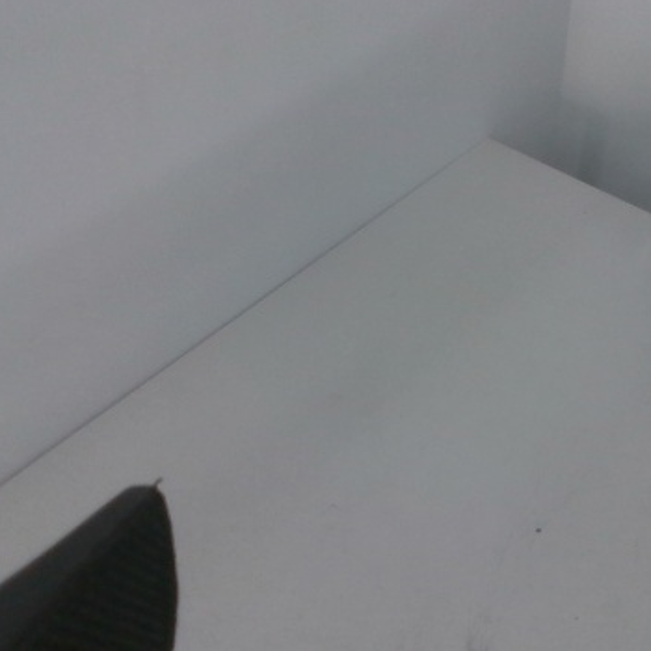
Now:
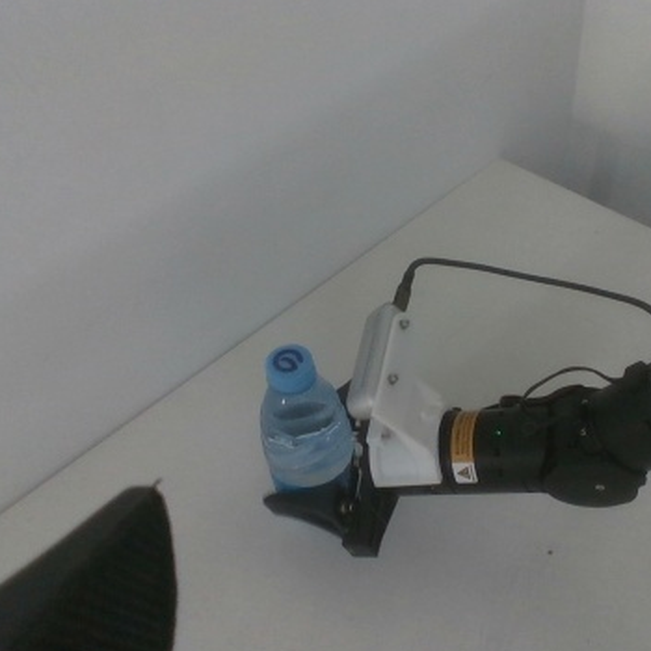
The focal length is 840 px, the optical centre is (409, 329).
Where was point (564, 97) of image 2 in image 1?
[552, 75]
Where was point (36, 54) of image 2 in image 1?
[17, 36]
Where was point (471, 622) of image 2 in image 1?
[462, 599]
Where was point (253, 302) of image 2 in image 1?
[242, 284]
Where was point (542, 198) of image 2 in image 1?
[530, 177]
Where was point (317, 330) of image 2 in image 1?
[306, 312]
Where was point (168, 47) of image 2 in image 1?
[151, 28]
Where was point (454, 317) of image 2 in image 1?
[443, 297]
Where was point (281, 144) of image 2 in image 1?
[268, 125]
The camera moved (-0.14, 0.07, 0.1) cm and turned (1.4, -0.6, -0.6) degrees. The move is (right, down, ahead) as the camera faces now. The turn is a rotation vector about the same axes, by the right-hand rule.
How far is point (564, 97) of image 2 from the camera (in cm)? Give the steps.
Same point in image 1: (552, 75)
Lens distortion: small
With the camera's turn undone = (552, 75) rotated by (-1.4, 0.6, 0.6) degrees = (563, 98)
Shift in x = 563 − 564 = -1 px, too small to triangulate
Depth ≈ 100.9 cm
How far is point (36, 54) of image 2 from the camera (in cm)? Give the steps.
Same point in image 1: (17, 36)
Lens distortion: small
With the camera's turn undone = (17, 36) rotated by (-1.4, 0.6, 0.6) degrees = (34, 56)
Shift in x = 34 − 36 = -2 px, too small to triangulate
Depth ≈ 50.4 cm
